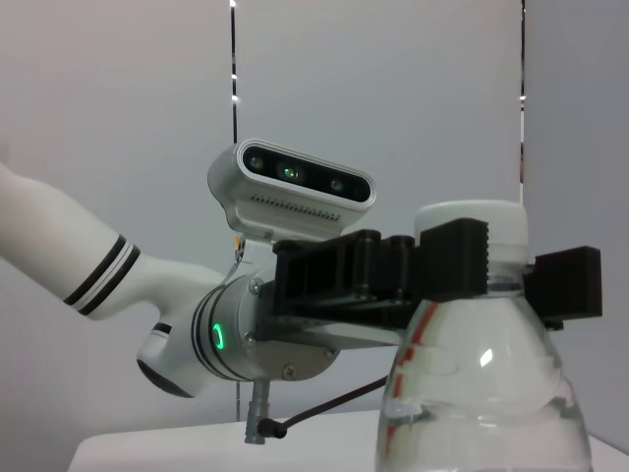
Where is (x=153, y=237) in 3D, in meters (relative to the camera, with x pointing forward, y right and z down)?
(0.767, -0.215, 0.000)

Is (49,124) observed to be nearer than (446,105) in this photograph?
Yes

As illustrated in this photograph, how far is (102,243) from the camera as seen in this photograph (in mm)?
408

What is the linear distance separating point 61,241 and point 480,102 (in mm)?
627

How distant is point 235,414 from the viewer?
792 millimetres

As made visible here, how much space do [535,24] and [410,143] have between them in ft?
0.76

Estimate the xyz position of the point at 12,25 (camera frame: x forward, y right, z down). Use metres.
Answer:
(0.727, -0.374, -0.258)

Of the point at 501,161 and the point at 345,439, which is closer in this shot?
the point at 345,439

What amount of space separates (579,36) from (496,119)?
15.4 centimetres

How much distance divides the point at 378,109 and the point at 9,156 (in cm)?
47.2

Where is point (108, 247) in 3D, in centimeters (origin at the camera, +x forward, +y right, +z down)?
(40.9, -14.5, 0.7)

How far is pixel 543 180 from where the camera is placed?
31.53 inches

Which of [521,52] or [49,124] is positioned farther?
[521,52]

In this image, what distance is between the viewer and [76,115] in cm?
74.4

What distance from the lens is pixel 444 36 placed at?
0.83 m

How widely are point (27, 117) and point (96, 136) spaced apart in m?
0.08

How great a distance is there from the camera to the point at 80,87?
74.4cm

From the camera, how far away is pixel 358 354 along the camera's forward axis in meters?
0.82

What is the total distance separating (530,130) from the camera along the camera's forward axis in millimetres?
828

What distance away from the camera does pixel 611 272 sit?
2.251 ft

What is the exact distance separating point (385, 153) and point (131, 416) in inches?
18.86
